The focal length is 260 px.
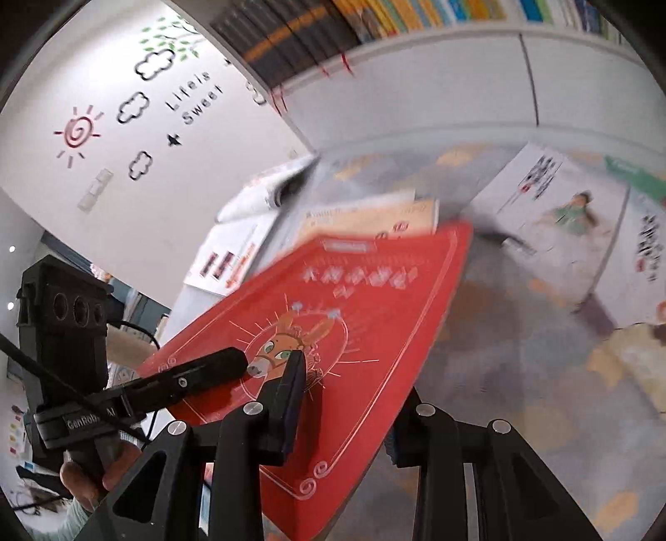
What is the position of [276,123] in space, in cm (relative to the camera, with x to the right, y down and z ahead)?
(-45.0, -129.7, 160.3)

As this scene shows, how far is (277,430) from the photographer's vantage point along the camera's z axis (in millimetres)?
67

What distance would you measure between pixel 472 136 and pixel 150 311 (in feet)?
5.43

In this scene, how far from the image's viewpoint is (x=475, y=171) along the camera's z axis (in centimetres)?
26.5

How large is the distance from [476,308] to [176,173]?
1555 millimetres

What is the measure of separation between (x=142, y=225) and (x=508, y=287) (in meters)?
1.51

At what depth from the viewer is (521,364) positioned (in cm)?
15.5

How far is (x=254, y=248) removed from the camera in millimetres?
435

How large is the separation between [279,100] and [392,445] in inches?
22.37

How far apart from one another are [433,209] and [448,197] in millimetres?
90

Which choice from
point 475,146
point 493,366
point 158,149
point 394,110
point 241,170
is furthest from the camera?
point 241,170

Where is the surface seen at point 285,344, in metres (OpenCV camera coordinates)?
(-0.027, 0.027, 0.137)

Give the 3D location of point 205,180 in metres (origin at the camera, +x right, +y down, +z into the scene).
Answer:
(-0.781, -0.678, 1.288)

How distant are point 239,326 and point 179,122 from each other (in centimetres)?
160.9

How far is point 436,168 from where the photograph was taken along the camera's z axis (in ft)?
0.99

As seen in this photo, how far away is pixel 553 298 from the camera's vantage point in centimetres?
15.9

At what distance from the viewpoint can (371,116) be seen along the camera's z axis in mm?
389

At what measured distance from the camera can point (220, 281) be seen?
0.45m

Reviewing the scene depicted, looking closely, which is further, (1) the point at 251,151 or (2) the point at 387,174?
(1) the point at 251,151

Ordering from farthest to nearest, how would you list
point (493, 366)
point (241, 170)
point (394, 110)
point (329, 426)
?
point (241, 170), point (394, 110), point (493, 366), point (329, 426)

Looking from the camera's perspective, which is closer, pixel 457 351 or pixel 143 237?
pixel 457 351

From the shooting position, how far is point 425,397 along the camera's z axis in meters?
0.19

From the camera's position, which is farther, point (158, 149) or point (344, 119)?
point (158, 149)
